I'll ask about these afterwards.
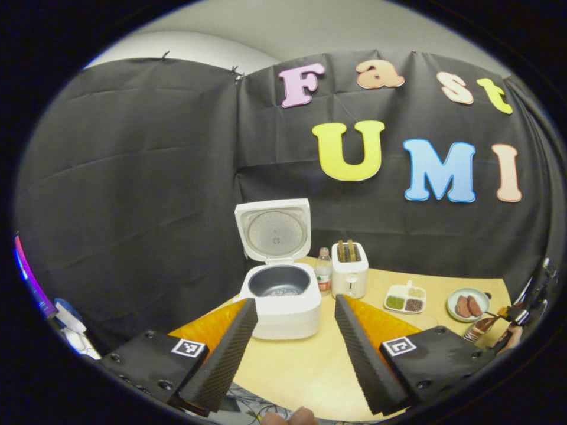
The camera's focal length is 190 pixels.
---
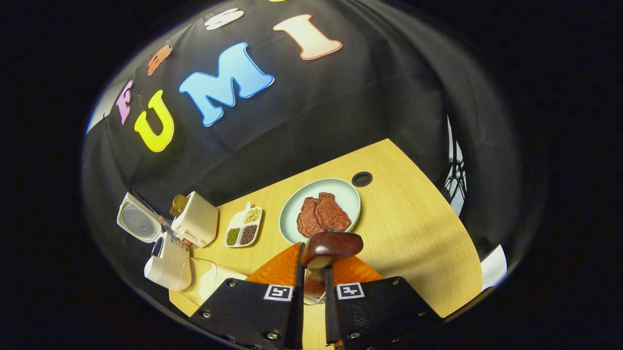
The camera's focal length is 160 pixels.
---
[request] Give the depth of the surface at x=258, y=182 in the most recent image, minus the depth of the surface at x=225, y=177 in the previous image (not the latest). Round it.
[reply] -47 cm
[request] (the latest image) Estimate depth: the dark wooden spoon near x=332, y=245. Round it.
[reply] 7 cm
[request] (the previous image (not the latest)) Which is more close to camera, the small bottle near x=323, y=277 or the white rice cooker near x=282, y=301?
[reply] the white rice cooker
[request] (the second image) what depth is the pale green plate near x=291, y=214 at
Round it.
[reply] 38 cm
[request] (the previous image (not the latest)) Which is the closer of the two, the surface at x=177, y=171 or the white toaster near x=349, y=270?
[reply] the white toaster near x=349, y=270
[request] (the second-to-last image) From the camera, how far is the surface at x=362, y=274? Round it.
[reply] 62 cm
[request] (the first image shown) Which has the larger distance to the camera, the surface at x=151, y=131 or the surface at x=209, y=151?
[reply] the surface at x=209, y=151
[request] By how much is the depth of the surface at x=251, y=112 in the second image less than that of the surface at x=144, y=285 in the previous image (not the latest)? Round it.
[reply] 19 cm
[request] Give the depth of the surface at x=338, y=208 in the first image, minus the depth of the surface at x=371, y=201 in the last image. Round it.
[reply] 65 cm
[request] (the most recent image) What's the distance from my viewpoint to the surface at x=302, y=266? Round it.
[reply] 9 cm
